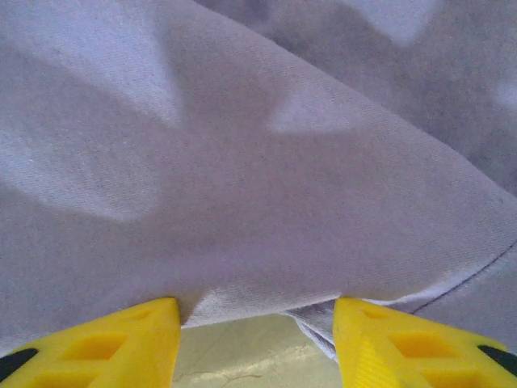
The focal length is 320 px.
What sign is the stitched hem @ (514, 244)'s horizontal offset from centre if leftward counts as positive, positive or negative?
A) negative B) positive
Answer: A
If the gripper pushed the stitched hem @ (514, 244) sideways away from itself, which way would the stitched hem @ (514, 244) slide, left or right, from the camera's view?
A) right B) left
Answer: A
